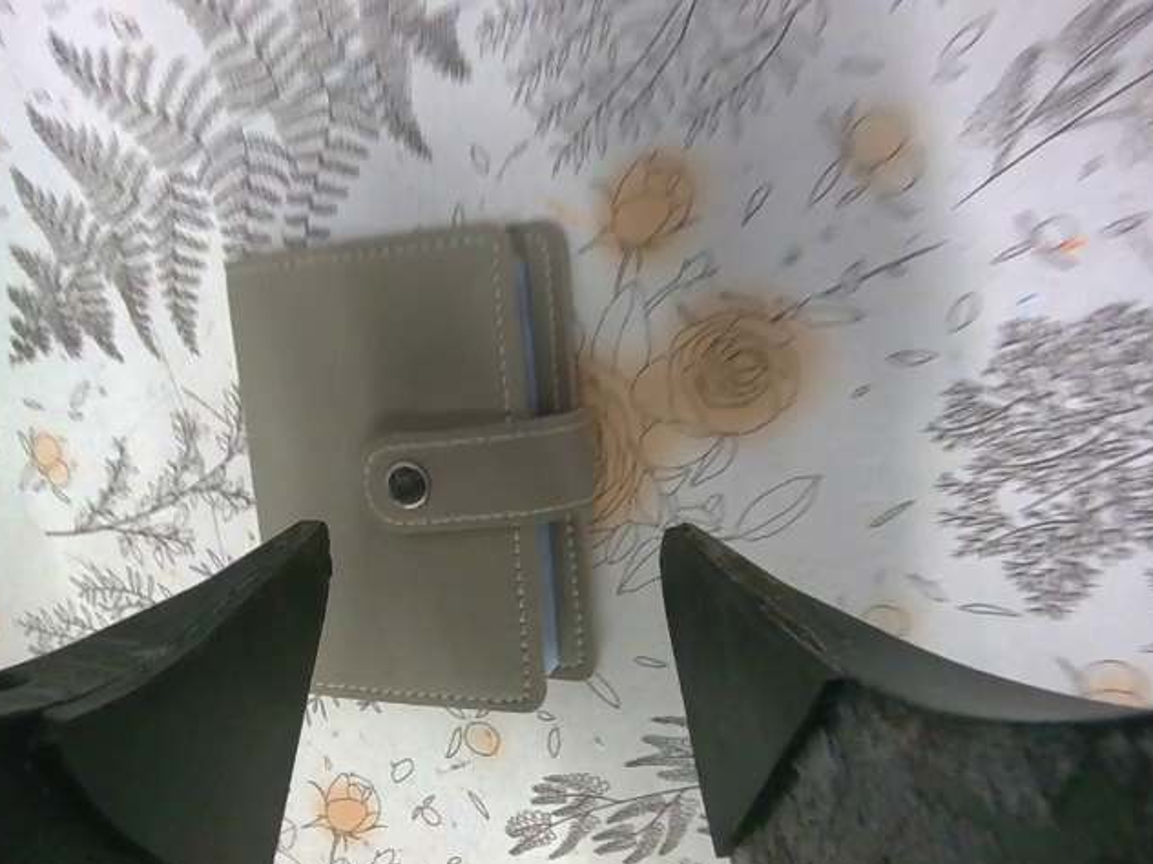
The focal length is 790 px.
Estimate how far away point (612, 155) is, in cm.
16.7
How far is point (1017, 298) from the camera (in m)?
0.148
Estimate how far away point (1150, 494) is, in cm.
14.6
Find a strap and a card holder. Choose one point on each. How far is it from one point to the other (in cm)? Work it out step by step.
Strap: pixel (498, 474), depth ≈ 16.4 cm
Card holder: pixel (402, 332), depth ≈ 17.2 cm
Gap across the image ≈ 3.7 cm
Depth gap = 17.2 - 16.4 = 0.8 cm
Straight-line distance = √(gap across the image² + depth gap²) = √(3.7² + 0.8²) = 3.8 cm
